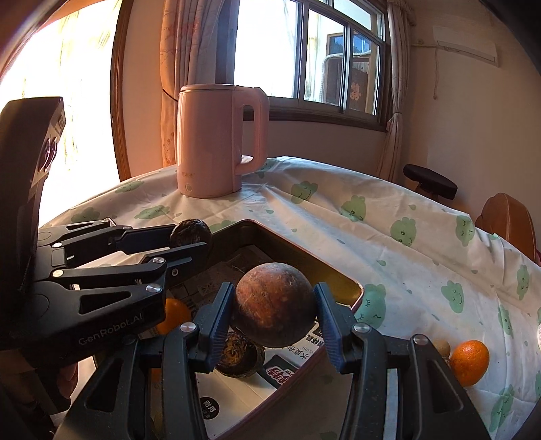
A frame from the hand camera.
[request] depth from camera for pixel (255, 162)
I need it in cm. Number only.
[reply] 35.8
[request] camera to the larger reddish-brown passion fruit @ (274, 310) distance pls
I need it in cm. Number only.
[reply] 9.2
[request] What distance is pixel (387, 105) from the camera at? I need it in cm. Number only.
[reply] 161.6
